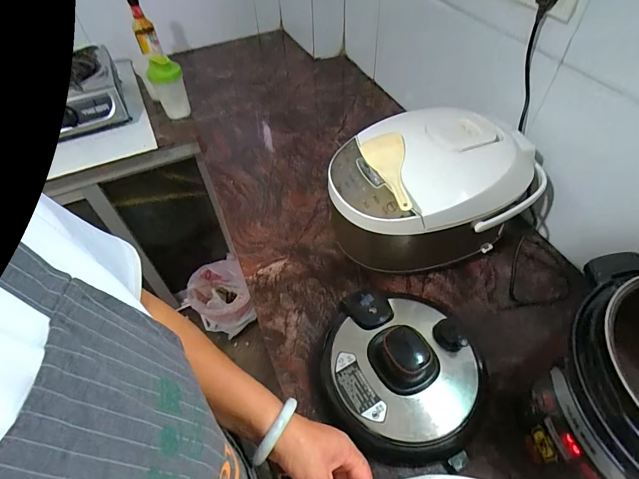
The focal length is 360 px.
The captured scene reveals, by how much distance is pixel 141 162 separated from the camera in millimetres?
1000

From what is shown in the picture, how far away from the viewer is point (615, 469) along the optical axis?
0.328m

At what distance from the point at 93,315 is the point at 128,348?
0.106ft

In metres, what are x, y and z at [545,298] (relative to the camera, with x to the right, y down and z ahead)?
(0.409, 0.106, 0.652)

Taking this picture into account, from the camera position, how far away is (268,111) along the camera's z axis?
1.193 meters

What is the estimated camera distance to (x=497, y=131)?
1.923 feet

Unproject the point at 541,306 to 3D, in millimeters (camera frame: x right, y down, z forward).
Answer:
(397, 120, 645)

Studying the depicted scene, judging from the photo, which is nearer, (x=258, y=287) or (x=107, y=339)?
(x=107, y=339)

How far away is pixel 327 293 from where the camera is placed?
2.235 ft

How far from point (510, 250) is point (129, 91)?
48.75 inches

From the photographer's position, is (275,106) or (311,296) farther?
(275,106)

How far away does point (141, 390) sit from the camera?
0.766 feet

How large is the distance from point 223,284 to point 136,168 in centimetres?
65.3

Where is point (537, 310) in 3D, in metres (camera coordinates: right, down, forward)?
(0.389, 0.127, 0.643)

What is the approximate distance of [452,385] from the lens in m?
0.616

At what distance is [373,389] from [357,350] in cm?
6.2

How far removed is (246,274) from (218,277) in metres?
0.840

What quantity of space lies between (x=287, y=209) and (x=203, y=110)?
21.80 inches

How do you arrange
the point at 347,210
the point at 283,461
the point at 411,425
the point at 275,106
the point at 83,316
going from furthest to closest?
the point at 275,106, the point at 347,210, the point at 411,425, the point at 283,461, the point at 83,316

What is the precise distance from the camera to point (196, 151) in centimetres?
105.5

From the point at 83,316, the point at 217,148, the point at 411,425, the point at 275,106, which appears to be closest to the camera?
the point at 83,316

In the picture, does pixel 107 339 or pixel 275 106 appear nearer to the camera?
pixel 107 339

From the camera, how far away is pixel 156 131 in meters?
1.094
